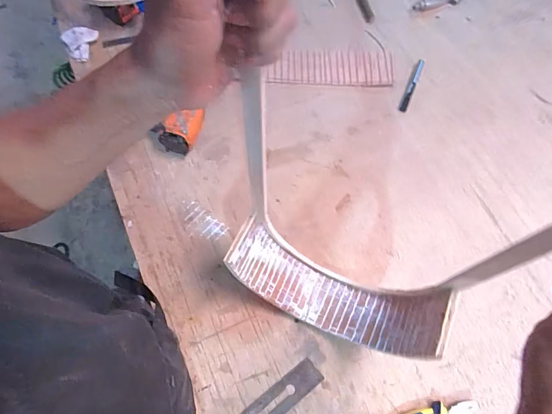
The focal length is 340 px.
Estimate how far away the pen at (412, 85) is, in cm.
77.0
